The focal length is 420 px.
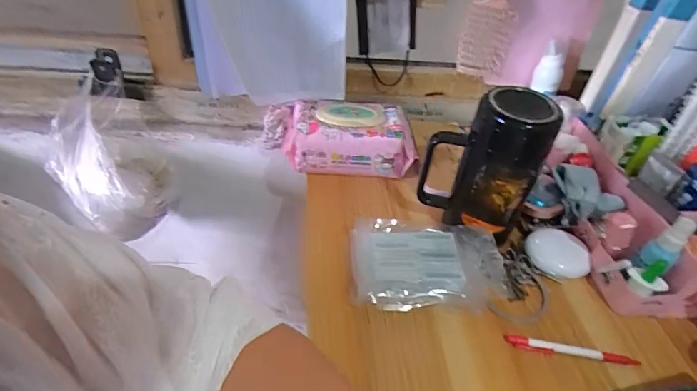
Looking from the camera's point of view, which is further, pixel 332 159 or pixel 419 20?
pixel 419 20

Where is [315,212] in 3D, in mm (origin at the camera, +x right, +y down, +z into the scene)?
(-67, 34, 846)

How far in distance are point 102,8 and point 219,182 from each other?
0.329 m

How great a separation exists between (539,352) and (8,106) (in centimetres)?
87.4

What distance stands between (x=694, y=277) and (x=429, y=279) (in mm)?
288

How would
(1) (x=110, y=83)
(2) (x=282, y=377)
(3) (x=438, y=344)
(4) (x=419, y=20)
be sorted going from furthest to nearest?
(4) (x=419, y=20) → (1) (x=110, y=83) → (3) (x=438, y=344) → (2) (x=282, y=377)

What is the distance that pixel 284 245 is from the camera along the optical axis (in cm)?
88.7

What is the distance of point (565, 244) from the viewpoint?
0.552 meters

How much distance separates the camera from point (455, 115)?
763 mm

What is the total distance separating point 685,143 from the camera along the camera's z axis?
555mm

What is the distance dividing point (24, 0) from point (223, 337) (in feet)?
2.467

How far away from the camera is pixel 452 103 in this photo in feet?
2.463

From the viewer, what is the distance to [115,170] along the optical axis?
2.050 ft

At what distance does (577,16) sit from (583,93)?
0.138m

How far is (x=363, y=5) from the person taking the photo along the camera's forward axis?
0.672 metres

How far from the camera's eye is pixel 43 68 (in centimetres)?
71.4

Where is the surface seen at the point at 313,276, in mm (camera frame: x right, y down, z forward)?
(-78, 178, 927)

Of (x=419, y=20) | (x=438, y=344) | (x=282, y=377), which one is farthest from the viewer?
(x=419, y=20)

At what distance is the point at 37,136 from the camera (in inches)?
26.91

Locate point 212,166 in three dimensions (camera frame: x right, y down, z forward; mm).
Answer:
(-242, -51, 751)

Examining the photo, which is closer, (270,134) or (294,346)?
(294,346)

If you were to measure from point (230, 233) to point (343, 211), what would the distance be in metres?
0.232

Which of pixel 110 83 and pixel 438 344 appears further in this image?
pixel 110 83
